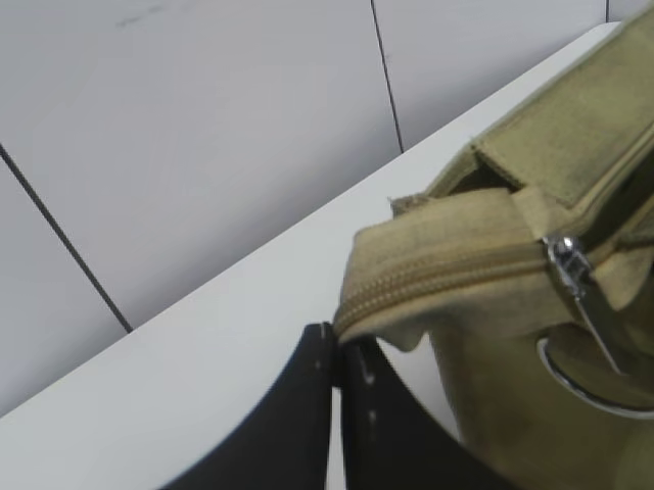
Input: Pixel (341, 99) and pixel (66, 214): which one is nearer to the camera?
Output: pixel (66, 214)
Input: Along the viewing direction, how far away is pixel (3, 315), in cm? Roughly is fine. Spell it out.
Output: forty-one centimetres
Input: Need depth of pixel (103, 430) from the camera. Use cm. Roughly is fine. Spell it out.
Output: thirty-four centimetres
